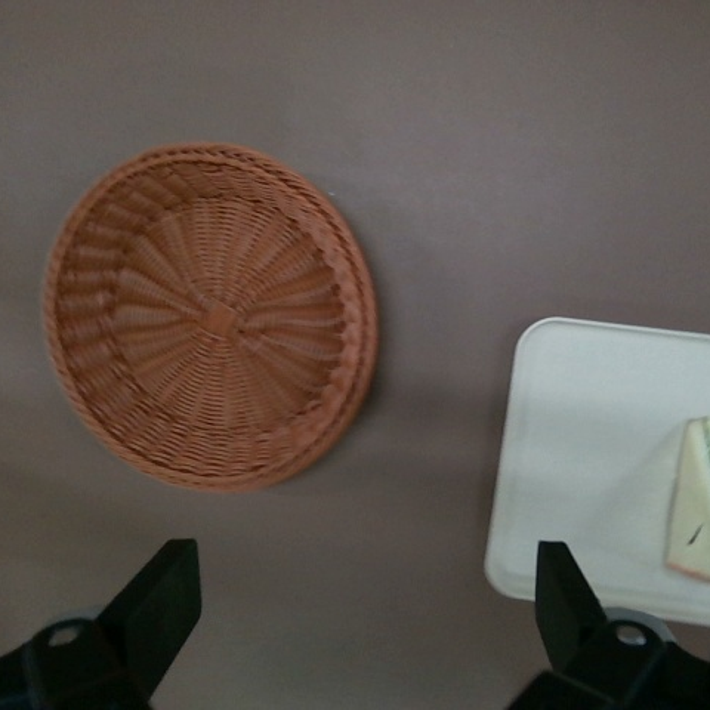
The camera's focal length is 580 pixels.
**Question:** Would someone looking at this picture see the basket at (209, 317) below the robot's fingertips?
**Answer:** no

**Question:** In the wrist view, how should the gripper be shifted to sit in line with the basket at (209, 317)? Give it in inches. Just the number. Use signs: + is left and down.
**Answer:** (6.8, -1.3)

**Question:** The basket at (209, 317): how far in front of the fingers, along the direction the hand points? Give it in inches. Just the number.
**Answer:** 14.5

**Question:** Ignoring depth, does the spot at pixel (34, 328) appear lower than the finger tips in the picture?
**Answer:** no

